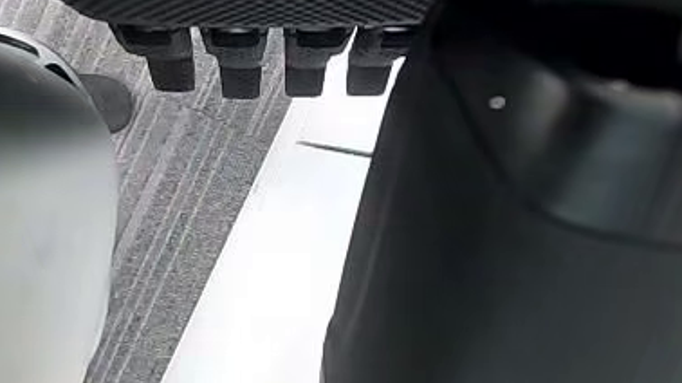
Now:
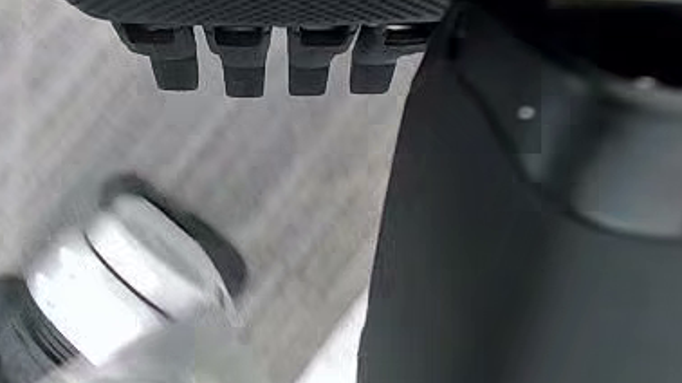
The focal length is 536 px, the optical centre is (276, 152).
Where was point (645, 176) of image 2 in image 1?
moved
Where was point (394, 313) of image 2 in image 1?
on the gripper
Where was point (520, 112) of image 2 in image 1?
on the gripper
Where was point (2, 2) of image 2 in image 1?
out of view
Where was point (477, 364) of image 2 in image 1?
on the gripper
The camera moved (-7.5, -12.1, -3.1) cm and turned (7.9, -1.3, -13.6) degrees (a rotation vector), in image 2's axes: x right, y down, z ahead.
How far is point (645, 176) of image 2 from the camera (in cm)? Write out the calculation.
Same point in image 1: it moved, so can't triangulate
Depth ~ 4.3 cm
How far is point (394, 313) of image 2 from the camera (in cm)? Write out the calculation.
Same point in image 1: it moves with the camera, so can't triangulate
Depth ~ 7.2 cm
